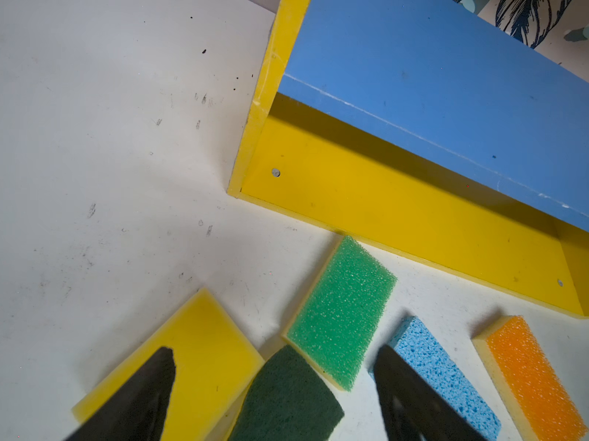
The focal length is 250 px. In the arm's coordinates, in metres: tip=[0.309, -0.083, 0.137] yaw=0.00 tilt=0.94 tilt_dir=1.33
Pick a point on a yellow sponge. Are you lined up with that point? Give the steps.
Yellow sponge: at (219, 362)
Spot straight below the gripper: (228, 349)
Error right in the picture ≈ -0.006 m
Error up in the picture ≈ -0.007 m
Picture right, in the arm's axes = (cos(yaw), sin(yaw)) = (cos(0.00), sin(0.00)) = (1.000, 0.000)
Picture up, in the arm's axes = (-sin(yaw), cos(yaw)) = (0.000, 1.000)
Move = error right × picture right + error up × picture up = -0.006 × (1.000, 0.000) + (-0.007) × (0.000, 1.000) = (-0.006, -0.007) m
Target = tip + move = (0.309, -0.083) + (-0.006, -0.007) = (0.303, -0.090) m
Length of the move = √((-0.006)² + (-0.007)²) = 0.009 m
Lined up (within 0.02 m)? 0.009 < 0.02, so yes
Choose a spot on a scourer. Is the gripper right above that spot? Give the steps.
Scourer: at (543, 411)
Spot straight below the gripper: (228, 349)
Error right in the picture ≈ 0.326 m
Error up in the picture ≈ -0.060 m
Picture right, in the arm's axes = (cos(yaw), sin(yaw)) = (cos(0.00), sin(0.00)) = (1.000, 0.000)
Picture up, in the arm's axes = (-sin(yaw), cos(yaw)) = (0.000, 1.000)
Move = error right × picture right + error up × picture up = 0.326 × (1.000, 0.000) + (-0.060) × (0.000, 1.000) = (0.326, -0.060) m
Target = tip + move = (0.309, -0.083) + (0.326, -0.060) = (0.635, -0.143) m
Length of the move = √(0.326² + (-0.060)²) = 0.331 m
Lined up (within 0.02 m)? 0.331 ≥ 0.02, so no
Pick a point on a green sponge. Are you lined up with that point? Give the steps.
Green sponge: at (292, 409)
Spot straight below the gripper: (228, 349)
Error right in the picture ≈ 0.050 m
Error up in the picture ≈ -0.038 m
Picture right, in the arm's axes = (cos(yaw), sin(yaw)) = (cos(0.00), sin(0.00)) = (1.000, 0.000)
Picture up, in the arm's axes = (-sin(yaw), cos(yaw)) = (0.000, 1.000)
Move = error right × picture right + error up × picture up = 0.050 × (1.000, 0.000) + (-0.038) × (0.000, 1.000) = (0.050, -0.038) m
Target = tip + move = (0.309, -0.083) + (0.050, -0.038) = (0.359, -0.121) m
Length of the move = √(0.050² + (-0.038)²) = 0.063 m
Lined up (within 0.02 m)? 0.063 ≥ 0.02, so no
